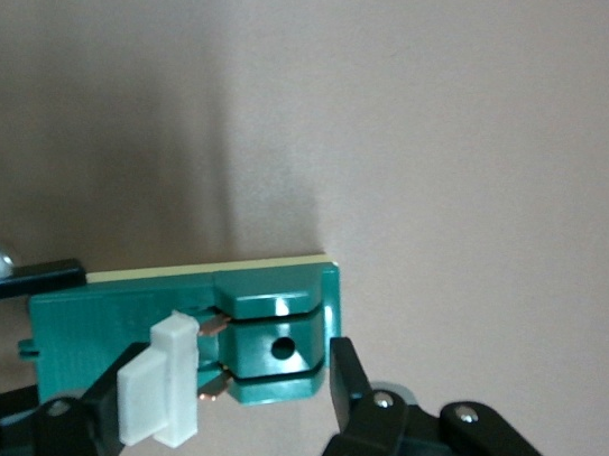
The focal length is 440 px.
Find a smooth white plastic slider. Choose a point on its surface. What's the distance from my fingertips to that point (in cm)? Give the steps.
Where the fingertips would meet: at (239, 363), depth ≈ 16.4 cm
Smooth white plastic slider: at (158, 382), depth ≈ 12.8 cm
Forward = object depth - fingertip depth = 12.8 - 16.4 = -3.6 cm
Right of the fingertips ≈ -2.1 cm
Down from the fingertips ≈ -0.7 cm
Total distance = √(forward² + right² + down²) = √((-3.6)² + (-2.1)² + (-0.7)²) = 4.2 cm
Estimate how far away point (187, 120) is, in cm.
18.6
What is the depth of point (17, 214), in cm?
18.0
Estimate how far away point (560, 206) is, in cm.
21.7
